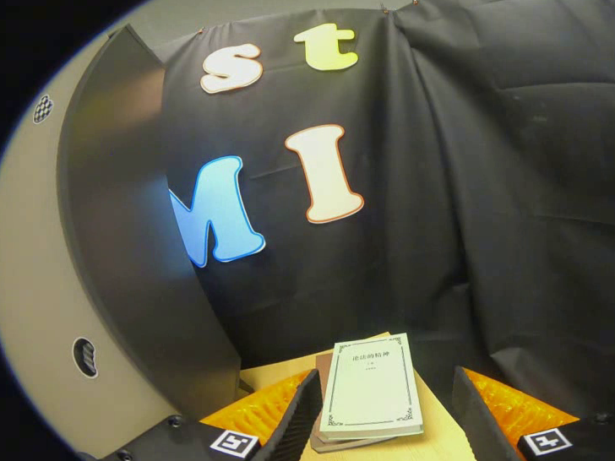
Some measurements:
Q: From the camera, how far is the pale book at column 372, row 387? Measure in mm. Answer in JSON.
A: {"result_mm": 386}
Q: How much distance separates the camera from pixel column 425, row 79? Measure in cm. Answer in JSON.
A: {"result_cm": 65.8}
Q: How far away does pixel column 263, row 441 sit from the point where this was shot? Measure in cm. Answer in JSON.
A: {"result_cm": 7.0}
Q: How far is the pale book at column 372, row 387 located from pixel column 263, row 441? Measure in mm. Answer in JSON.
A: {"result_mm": 404}
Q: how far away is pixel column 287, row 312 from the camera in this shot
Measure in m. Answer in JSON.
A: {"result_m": 0.760}
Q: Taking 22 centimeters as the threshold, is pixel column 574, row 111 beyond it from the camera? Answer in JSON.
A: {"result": true}
